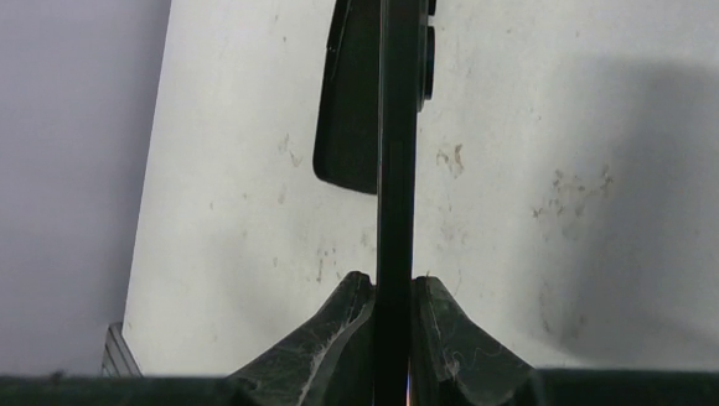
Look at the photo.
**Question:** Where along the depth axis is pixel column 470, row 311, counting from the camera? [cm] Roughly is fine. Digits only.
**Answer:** 25

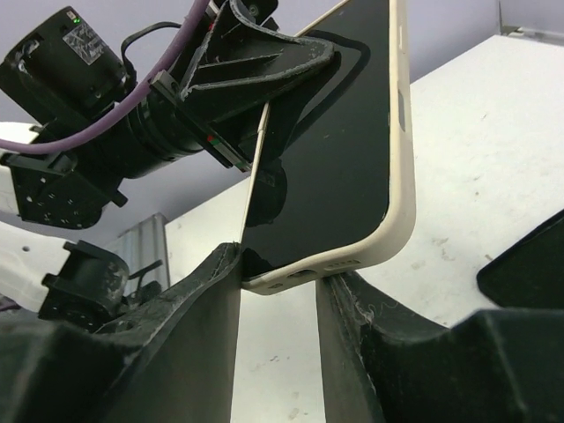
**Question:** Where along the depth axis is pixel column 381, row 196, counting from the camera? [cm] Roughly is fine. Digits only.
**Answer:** 11

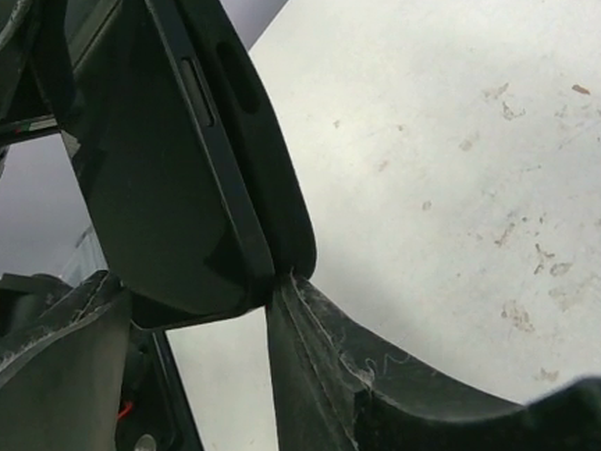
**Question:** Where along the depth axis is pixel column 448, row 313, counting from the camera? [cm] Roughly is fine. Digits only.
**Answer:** 37

